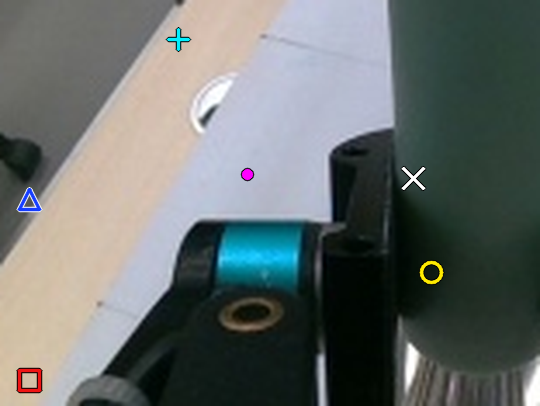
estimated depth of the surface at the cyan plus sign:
548 millimeters
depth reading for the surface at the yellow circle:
93 millimeters
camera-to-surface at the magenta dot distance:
460 millimeters
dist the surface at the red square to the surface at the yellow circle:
381 millimeters
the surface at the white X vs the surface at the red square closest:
the surface at the white X
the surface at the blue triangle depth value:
1328 millimeters
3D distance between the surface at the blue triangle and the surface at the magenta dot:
946 millimeters
